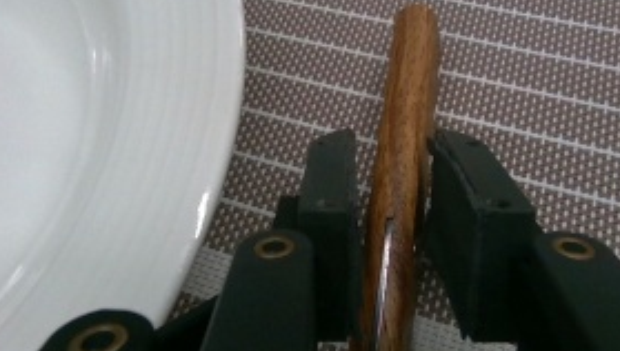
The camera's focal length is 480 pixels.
Between the white plate located at (x=25, y=101) and the wooden-handled fork located at (x=405, y=132), the greater distance from the camera belongs to the white plate.
Between the point at (x=563, y=152) and the point at (x=461, y=278), the one closer to the camera is the point at (x=461, y=278).
The range from the camera to the point at (x=167, y=278) is 8 centimeters.
